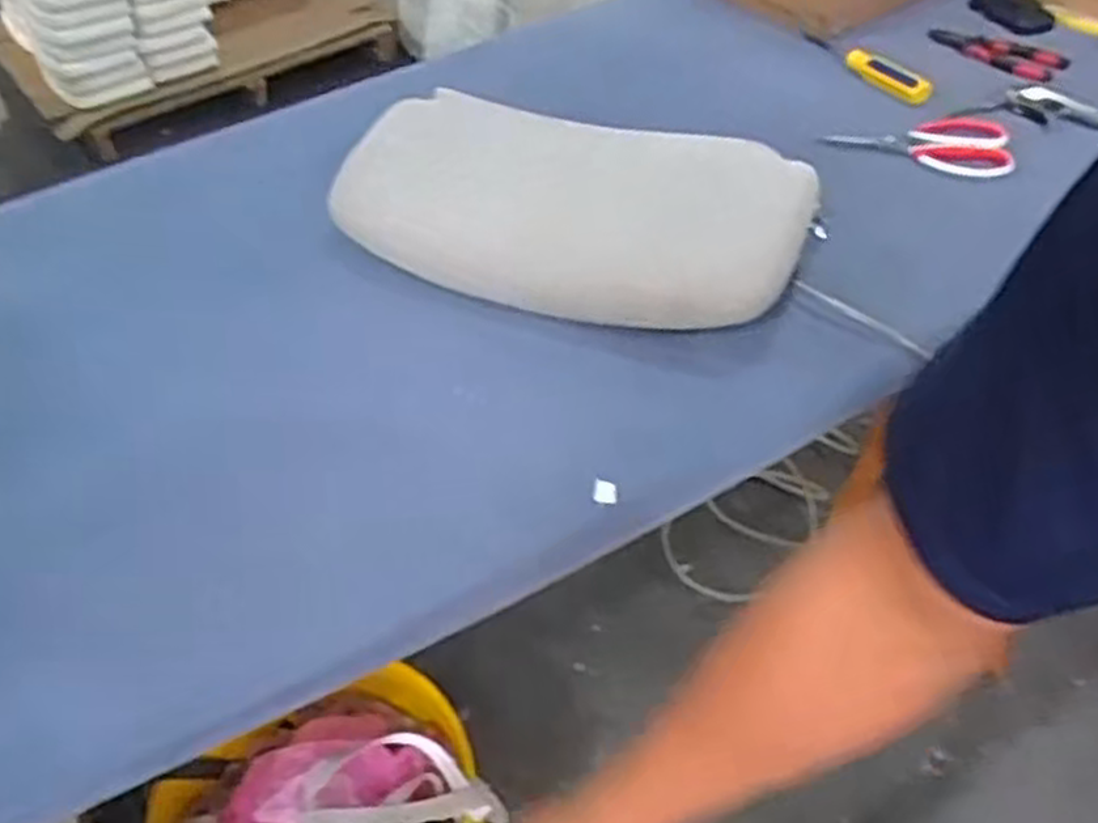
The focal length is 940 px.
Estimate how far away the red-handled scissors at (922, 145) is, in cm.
98.0
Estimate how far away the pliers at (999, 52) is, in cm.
110.2
